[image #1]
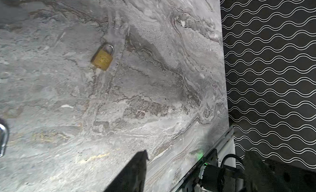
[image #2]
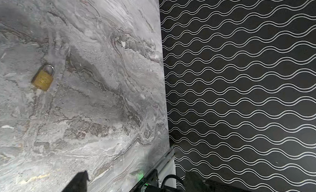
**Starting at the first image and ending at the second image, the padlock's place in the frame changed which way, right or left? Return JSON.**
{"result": "left"}

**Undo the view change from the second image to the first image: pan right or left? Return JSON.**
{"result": "right"}

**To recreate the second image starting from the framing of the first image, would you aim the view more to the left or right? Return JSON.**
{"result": "right"}

